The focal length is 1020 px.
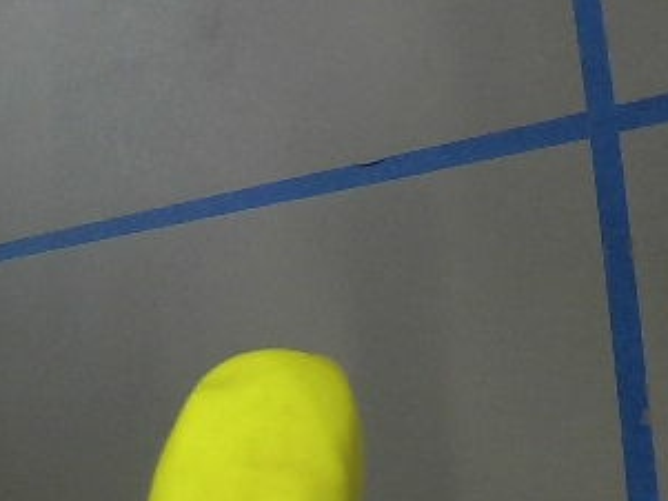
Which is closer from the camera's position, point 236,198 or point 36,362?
point 236,198

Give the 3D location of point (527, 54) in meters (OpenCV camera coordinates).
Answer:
(0.072, -0.074, 0.395)

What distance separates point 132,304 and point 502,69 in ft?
0.696

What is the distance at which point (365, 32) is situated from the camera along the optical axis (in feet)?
1.437

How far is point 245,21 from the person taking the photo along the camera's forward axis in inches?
18.78

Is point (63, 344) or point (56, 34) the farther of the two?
point (56, 34)

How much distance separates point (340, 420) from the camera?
16.6 cm

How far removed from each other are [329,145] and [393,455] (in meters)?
0.132

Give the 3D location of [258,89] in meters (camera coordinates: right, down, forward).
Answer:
(-0.035, -0.074, 0.467)

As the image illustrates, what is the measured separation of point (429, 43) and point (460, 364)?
12.9 cm

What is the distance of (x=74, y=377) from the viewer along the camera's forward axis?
1.684ft

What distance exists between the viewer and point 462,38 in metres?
0.411

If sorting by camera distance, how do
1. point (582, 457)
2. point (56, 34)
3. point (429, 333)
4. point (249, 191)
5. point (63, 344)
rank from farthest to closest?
point (56, 34) > point (63, 344) > point (249, 191) > point (429, 333) > point (582, 457)

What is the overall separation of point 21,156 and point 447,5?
0.880 ft

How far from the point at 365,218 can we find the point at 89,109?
18.7 cm

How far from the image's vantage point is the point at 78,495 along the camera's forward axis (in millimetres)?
500

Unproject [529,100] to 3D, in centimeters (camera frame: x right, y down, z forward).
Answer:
(7.2, -5.6, 39.2)

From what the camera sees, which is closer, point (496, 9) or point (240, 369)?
point (240, 369)

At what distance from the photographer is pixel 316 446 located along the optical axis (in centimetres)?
15.9

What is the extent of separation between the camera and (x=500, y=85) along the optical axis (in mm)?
399

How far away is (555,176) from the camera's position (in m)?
0.383

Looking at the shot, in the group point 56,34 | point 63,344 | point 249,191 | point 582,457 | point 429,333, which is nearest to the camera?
point 582,457

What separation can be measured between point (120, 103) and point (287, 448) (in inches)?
15.32
